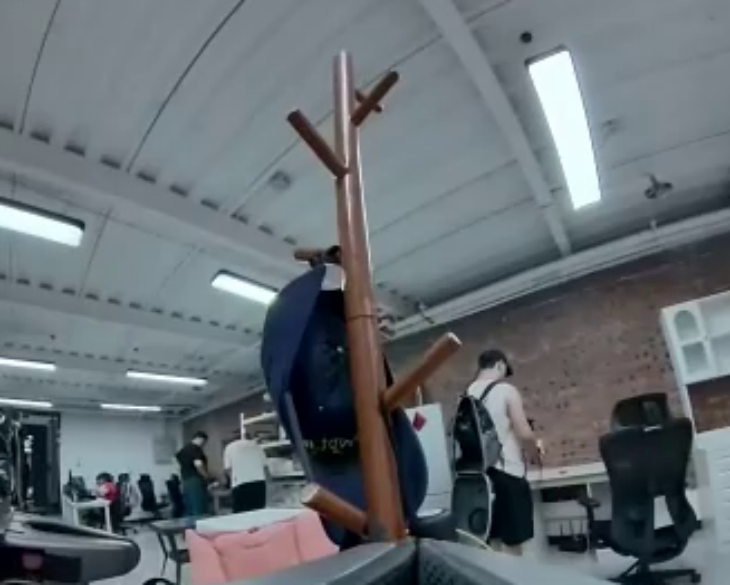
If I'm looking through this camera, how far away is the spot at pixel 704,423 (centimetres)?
170.6 centimetres
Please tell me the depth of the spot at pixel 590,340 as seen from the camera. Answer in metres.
2.640 metres
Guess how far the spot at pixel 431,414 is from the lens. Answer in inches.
112.6 inches
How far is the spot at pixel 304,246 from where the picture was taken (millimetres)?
2962 millimetres
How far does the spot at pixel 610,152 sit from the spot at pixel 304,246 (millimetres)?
2466 millimetres
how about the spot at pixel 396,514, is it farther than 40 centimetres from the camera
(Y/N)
N
